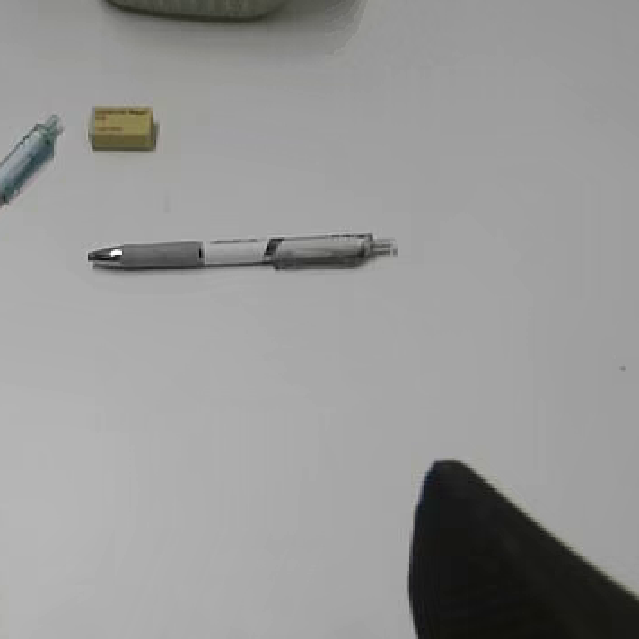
If you cut the photo in half but wanted to keep the eraser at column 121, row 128, which half would you keep, right or left?
[A] left
[B] right
Answer: A
Say someone nudges the eraser straight away from the middle of the picture. Would it slide left or right?
[A] left
[B] right
Answer: A
